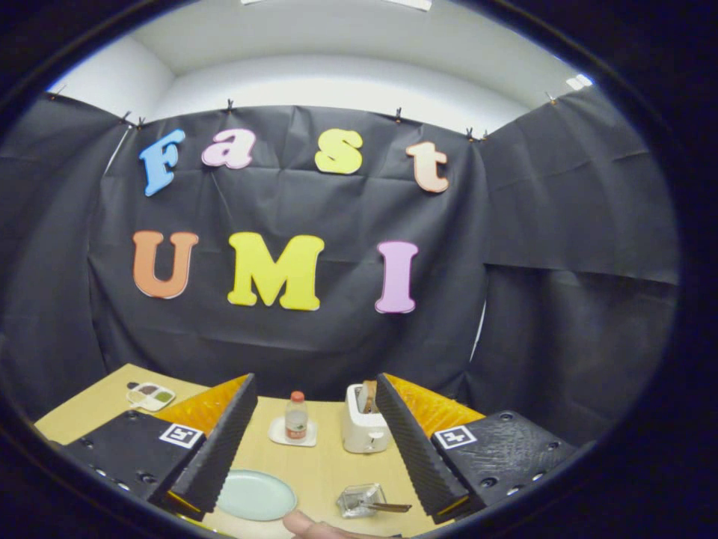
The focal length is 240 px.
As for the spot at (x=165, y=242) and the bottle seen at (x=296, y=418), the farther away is the spot at (x=165, y=242).
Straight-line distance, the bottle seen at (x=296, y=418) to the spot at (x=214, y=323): 0.529 m.
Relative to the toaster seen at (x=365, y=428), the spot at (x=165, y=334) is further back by 0.273 m.
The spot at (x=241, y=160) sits 0.800 m from the camera.
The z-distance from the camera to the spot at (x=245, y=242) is 0.793 m.
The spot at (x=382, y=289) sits 0.865 m from the camera.
